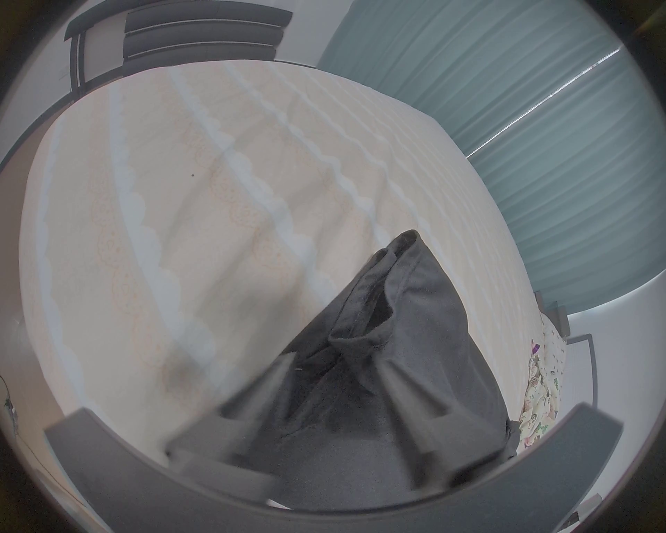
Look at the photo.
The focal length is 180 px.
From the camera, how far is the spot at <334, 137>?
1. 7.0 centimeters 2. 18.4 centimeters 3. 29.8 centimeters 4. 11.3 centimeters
2.
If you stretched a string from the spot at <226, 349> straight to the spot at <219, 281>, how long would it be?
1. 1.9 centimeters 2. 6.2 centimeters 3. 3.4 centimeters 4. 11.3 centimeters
3.
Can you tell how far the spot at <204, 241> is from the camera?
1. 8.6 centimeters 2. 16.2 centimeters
1.
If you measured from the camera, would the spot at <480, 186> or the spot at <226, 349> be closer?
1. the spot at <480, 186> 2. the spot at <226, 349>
2.
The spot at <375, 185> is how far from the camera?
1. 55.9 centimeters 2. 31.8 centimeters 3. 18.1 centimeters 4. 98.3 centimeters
3.
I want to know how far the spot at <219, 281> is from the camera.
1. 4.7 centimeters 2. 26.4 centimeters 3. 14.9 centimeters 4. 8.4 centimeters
4.
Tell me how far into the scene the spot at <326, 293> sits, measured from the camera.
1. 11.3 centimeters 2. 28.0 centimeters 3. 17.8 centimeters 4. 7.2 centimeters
1.
